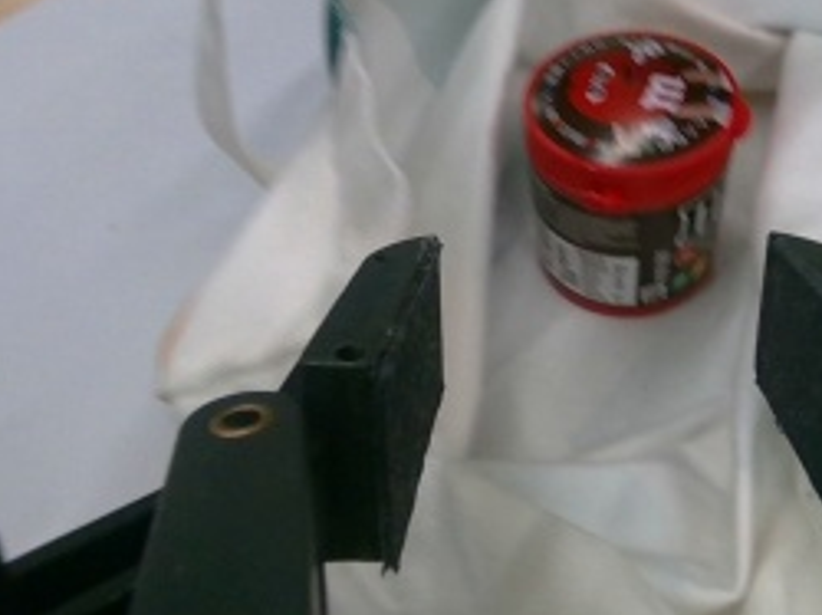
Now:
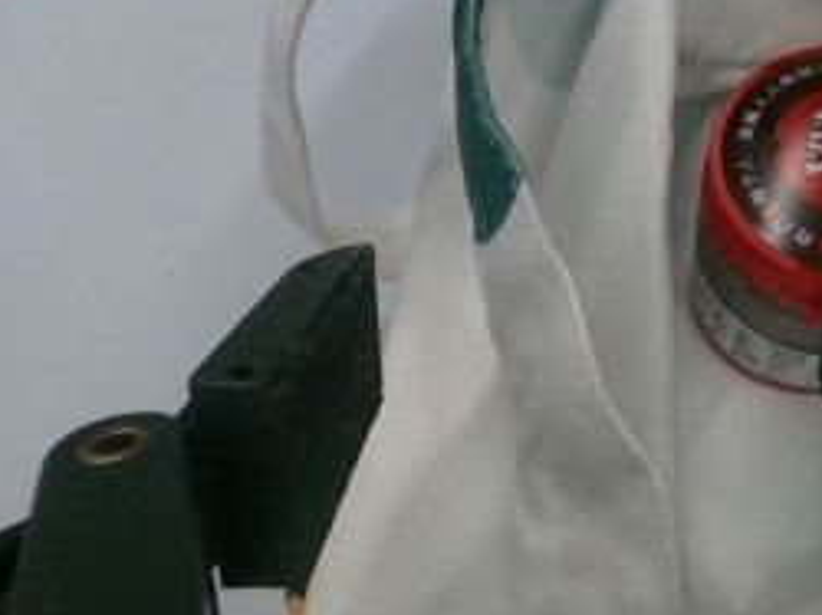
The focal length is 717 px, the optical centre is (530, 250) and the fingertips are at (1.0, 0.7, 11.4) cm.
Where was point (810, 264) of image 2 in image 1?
[582, 156]
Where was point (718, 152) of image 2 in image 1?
[530, 91]
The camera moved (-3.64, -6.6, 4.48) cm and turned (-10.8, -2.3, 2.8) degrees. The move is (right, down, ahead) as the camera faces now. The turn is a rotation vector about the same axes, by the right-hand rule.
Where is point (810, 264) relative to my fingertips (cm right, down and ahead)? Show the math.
Same point in image 1: (582, 156)
Lens distortion: small
Without the rotation = (582, 156) rotated by (10.8, 2.3, -2.8) degrees = (606, 9)
Parallax in y = 9 - 264 = -255 px
Pixels from centre = 9 - 250 = -241 px
Depth = (focal length × move down - pixels from centre × move ahead) / parallax = (717 × (-6.6) - (-241) × 4.48) / (-255) = (-4732.2 - (-1079.68)) / (-255) = -3652.52 / (-255) = 14.3 cm
Right of the camera = (x - centre x) × depth / focal length = (810 - 530) × 14.3 / 717 = 5.6 cm
Down from the camera = (y - centre y) × depth / focal length = (264 - 250) × 14.3 / 717 = 0.3 cm
From the fingertips = (right, down, depth) - fingertips = (5.6, 0.3, 14.3) - (1.0, 0.7, 11.4) = (4.6, -0.4, 2.9) cm
Between the fingers? no
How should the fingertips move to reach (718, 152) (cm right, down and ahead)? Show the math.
Same point in image 1: (530, 91)
Lens distortion: small
Without the rotation = (530, 91) rotated by (10.8, 2.3, -2.8) degrees = (548, -59)
Parallax in y = -59 - 152 = -211 px
Pixels from centre = -59 - 250 = -309 px
Depth = (focal length × move down - pixels from centre × move ahead) / parallax = (717 × (-6.6) - (-309) × 4.48) / (-211) = (-4732.2 - (-1384.32)) / (-211) = -3347.88 / (-211) = 15.9 cm
Right of the camera = (x - centre x) × depth / focal length = (718 - 530) × 15.9 / 717 = 4.2 cm
Down from the camera = (y - centre y) × depth / focal length = (152 - 250) × 15.9 / 717 = -2.2 cm
From the fingertips = (right, down, depth) - fingertips = (4.2, -2.2, 15.9) - (1.0, 0.7, 11.4) = (3.2, -2.9, 4.5) cm
Between the fingers? no
